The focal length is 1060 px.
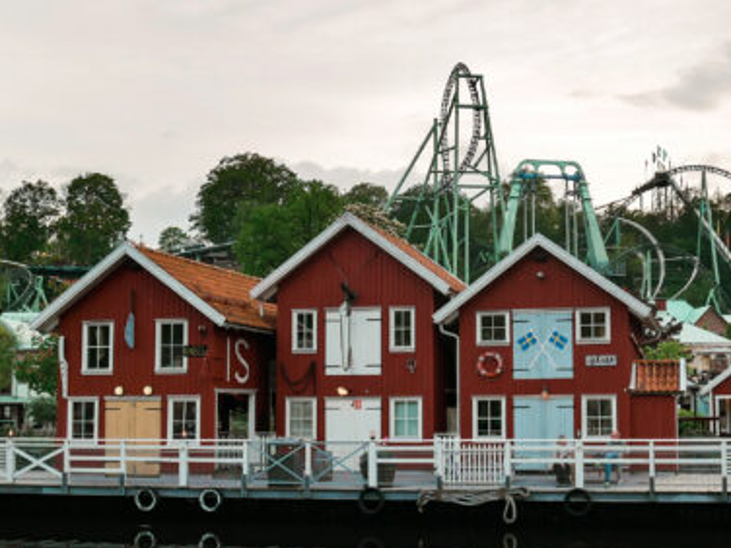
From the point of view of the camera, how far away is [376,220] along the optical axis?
48.6m

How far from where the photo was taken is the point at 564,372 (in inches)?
1247

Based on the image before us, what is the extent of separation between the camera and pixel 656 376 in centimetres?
3137

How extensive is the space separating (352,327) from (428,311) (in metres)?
2.49

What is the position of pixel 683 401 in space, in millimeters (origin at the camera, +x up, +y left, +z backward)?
(-7890, -19682, -63903)

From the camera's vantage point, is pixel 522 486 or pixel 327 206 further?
pixel 327 206

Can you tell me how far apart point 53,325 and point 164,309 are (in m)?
4.77

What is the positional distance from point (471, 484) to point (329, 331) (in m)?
9.06

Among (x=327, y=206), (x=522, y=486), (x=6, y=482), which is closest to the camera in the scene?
(x=522, y=486)

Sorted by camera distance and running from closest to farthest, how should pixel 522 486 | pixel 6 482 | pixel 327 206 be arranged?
pixel 522 486 < pixel 6 482 < pixel 327 206

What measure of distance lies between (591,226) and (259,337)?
1189 inches

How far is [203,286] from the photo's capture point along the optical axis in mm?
35871

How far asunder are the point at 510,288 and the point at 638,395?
200 inches

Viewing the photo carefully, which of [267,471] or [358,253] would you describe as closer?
[267,471]

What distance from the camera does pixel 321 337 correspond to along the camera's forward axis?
1355 inches

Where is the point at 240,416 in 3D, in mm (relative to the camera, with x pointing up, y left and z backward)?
(-5370, 4632, -40280)

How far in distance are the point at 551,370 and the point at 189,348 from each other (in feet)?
37.6

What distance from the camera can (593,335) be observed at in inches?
1245

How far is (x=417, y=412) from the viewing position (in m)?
33.3

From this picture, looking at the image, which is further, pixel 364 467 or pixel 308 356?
pixel 308 356

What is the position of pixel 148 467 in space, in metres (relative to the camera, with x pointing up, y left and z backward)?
(-6.05, 6.69, -33.78)

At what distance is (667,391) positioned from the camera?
101 ft

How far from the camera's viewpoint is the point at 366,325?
3403 centimetres
